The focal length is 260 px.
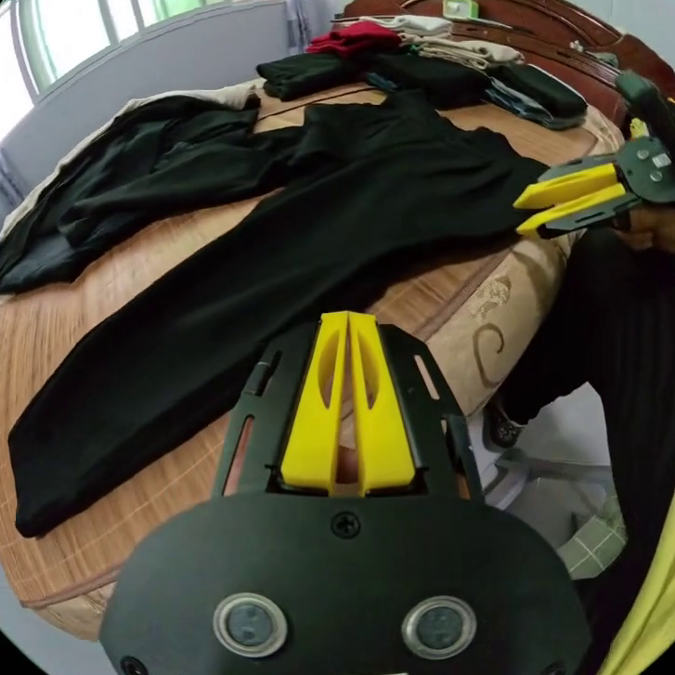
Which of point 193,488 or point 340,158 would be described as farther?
point 340,158

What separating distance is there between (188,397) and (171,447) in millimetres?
68

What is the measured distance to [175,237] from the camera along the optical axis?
46.2 centimetres

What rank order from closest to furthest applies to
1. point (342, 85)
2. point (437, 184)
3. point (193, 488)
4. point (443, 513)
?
point (443, 513) < point (193, 488) < point (437, 184) < point (342, 85)

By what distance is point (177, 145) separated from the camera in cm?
55.9

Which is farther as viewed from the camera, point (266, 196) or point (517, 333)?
point (266, 196)

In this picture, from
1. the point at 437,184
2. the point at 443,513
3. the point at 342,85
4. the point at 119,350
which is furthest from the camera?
the point at 342,85

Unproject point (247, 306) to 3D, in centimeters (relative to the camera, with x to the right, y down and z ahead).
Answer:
(-11.3, -3.8, 31.5)

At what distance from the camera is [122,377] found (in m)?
0.30

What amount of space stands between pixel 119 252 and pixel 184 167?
257 millimetres

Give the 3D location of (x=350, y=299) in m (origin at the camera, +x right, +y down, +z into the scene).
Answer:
(0.016, -0.048, 0.327)

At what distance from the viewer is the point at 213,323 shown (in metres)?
0.32

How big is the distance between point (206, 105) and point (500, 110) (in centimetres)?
122.6

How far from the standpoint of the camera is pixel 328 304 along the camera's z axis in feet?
1.05

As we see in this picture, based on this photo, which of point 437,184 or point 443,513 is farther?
point 437,184

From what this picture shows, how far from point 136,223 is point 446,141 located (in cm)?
78.8

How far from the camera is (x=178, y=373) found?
294 millimetres

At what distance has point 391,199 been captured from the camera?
39.9 centimetres

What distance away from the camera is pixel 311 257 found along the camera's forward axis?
34.5 cm

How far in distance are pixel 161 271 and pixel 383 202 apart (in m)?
0.42

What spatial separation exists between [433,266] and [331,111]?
2.016 feet

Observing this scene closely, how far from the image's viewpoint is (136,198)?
0.46 metres

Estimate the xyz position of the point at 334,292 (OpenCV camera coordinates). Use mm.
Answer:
(-4, -55, 323)
